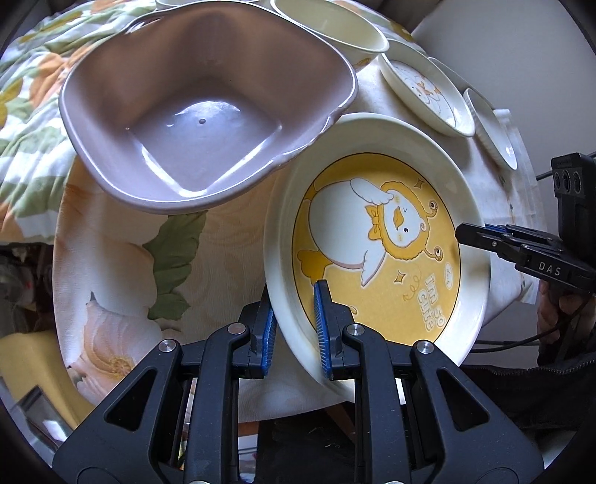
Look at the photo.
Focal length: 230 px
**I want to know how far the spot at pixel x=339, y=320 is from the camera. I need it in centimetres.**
8.5cm

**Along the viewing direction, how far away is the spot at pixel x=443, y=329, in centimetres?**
14.7cm

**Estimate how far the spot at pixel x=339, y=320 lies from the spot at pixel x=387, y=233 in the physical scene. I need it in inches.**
3.6in

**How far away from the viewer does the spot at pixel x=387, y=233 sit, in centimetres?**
15.5cm

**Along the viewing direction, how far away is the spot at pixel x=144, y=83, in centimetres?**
11.2cm

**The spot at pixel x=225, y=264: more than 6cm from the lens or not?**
yep

